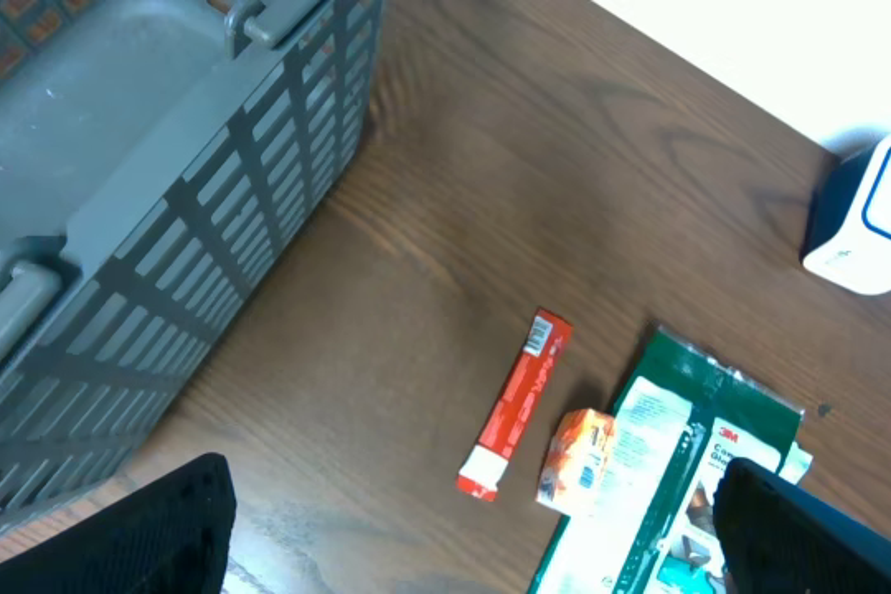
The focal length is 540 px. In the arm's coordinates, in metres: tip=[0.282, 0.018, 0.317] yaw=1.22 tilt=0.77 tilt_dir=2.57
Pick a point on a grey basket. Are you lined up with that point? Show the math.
Grey basket: at (132, 286)
Spot straight below the gripper: (383, 461)
Error right in the image: about -0.113 m
Error up in the image: about 0.068 m
Image right, in the arm's axes = (cos(yaw), sin(yaw)) = (cos(1.22), sin(1.22)) = (0.344, 0.939)
Image up, in the arm's axes = (-sin(yaw), cos(yaw)) = (-0.939, 0.344)
Move = error right * image right + error up * image up = -0.113 * (0.344, 0.939) + 0.068 * (-0.939, 0.344) = (-0.103, -0.083) m
New position = tip + move = (0.282, 0.018) + (-0.103, -0.083) = (0.179, -0.065) m
Length of the move = sqrt((-0.103)^2 + (-0.083)^2) = 0.132 m
Lined up (within 0.02 m)? 0.132 >= 0.02, so no
